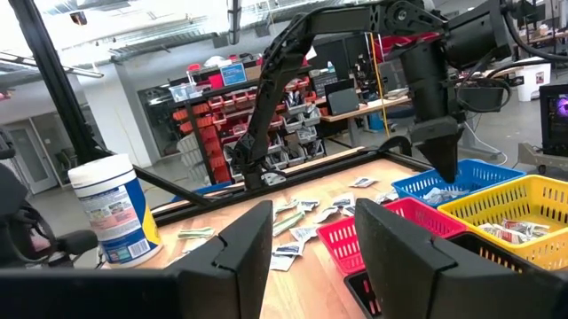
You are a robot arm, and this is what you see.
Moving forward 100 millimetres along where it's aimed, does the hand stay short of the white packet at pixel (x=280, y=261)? Yes
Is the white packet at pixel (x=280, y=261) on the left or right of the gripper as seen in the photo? My answer: left.
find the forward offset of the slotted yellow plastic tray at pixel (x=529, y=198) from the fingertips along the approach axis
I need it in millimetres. Roughly 252 millimetres ahead of the tips.
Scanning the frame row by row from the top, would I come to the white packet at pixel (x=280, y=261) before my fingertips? No.
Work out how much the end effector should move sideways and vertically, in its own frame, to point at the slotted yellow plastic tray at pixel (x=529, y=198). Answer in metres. You'd move 0.324 metres to the right and 0.130 metres down.
